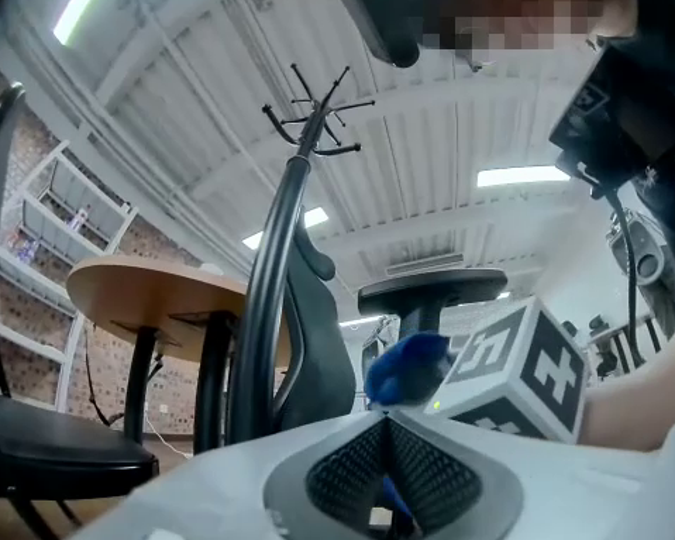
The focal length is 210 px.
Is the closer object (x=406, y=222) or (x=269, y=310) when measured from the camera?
(x=269, y=310)

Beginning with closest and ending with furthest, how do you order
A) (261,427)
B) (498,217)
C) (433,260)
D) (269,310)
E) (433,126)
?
(261,427) → (269,310) → (433,126) → (498,217) → (433,260)

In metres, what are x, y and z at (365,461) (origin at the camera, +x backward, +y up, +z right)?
(-0.076, -0.089, 0.009)

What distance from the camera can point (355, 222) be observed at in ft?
10.077

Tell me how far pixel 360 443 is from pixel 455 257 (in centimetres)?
396.7

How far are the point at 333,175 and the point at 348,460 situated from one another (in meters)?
2.705

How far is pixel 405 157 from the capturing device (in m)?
2.246

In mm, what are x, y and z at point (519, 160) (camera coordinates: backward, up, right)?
(-1965, 1482, 2155)

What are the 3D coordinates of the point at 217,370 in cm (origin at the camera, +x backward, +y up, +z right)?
(-53.0, -26.2, -34.1)

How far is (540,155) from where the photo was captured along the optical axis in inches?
72.08

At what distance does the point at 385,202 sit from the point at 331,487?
296.9 cm

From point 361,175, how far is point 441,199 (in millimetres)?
1139

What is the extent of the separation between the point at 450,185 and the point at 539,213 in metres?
1.449

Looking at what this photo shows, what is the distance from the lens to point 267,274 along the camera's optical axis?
0.282 meters

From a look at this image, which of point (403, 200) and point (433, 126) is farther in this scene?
point (403, 200)

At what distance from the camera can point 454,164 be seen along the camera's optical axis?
2.224 meters

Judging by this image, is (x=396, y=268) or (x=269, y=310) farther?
(x=396, y=268)

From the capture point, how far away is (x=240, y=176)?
240.5cm

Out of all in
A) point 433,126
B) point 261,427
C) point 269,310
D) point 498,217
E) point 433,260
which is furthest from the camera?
point 433,260

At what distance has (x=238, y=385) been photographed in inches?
7.89

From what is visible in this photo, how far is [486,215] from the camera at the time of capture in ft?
8.377

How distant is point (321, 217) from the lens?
2245 millimetres

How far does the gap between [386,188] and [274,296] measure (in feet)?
8.758
